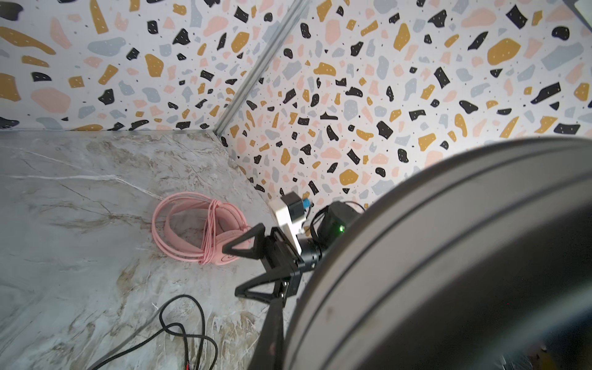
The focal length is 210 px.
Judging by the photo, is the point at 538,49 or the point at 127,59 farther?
the point at 538,49

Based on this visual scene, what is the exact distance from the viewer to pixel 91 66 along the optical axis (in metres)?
0.421

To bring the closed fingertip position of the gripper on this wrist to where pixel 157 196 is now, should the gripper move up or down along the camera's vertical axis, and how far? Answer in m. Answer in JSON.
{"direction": "up", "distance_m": 0.047}

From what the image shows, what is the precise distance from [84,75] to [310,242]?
0.557 metres

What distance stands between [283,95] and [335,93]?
19.3 cm

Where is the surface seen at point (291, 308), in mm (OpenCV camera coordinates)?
(-1, 306, 594)

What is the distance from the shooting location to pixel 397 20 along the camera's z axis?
1.956 ft

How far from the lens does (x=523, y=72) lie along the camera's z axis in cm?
53.7

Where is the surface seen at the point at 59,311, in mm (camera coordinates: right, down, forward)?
(-355, 165, 314)

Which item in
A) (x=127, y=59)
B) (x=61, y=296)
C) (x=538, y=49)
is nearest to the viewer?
(x=61, y=296)

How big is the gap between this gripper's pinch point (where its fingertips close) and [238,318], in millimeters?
481

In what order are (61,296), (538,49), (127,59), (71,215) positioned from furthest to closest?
1. (538,49)
2. (127,59)
3. (71,215)
4. (61,296)

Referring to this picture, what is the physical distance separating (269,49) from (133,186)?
0.584 m

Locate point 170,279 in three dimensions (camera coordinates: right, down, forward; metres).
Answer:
(-0.260, 0.170, 0.443)

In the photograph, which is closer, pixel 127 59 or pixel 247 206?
pixel 127 59

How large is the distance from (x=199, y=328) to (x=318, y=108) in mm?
688

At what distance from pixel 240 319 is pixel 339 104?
67.1cm

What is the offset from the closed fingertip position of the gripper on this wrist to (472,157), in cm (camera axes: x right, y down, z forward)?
(5.4, -6.1, -3.3)

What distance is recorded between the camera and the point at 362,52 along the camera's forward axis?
2.123ft

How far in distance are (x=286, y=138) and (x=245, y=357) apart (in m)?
0.647

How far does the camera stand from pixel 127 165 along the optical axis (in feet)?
1.694

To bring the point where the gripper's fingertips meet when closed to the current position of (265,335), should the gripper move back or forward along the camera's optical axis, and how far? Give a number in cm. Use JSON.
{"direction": "back", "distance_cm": 2.2}

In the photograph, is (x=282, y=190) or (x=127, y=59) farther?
(x=282, y=190)

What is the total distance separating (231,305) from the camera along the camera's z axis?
1.654 ft

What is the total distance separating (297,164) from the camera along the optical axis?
2.681 ft

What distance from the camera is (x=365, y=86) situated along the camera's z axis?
66.9 centimetres

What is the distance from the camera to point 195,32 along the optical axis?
1.676 ft
